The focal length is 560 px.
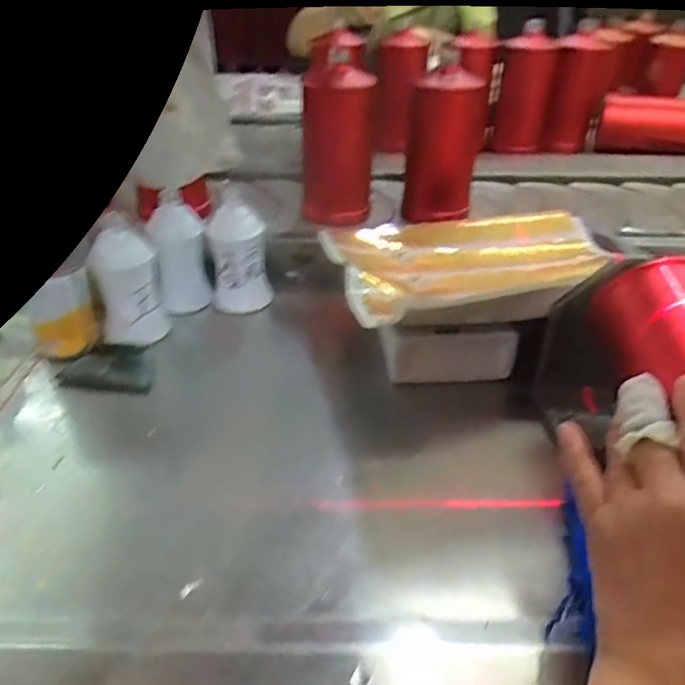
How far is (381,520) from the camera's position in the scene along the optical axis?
1.199 feet

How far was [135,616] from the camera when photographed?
0.310 meters

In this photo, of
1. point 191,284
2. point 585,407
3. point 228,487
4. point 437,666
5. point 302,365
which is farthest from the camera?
point 191,284

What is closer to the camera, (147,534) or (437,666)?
(437,666)

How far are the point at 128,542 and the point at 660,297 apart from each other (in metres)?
0.354

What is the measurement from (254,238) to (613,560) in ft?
1.403

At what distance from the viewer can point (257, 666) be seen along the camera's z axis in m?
0.289

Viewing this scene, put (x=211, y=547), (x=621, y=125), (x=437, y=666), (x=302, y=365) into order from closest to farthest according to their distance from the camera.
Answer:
(x=437, y=666)
(x=211, y=547)
(x=302, y=365)
(x=621, y=125)

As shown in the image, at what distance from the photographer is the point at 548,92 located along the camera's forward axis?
87.2cm

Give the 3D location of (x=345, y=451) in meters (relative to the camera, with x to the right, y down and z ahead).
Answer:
(0.002, 0.080, 0.417)

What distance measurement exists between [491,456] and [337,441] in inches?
4.53

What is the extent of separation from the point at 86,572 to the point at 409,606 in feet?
0.621

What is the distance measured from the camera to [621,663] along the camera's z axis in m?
0.230

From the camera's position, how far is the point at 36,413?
455 millimetres

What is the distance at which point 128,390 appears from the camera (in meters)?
0.481

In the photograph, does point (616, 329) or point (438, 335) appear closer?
point (616, 329)

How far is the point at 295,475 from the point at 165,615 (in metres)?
0.121

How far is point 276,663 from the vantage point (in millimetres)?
289

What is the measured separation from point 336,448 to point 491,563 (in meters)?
0.134

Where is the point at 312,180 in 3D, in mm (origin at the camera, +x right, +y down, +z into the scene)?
(-36, -198, 690)

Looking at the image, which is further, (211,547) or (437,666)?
(211,547)

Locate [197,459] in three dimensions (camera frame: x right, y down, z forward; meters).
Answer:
(-0.107, 0.086, 0.416)

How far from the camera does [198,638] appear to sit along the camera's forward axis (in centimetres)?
30.1
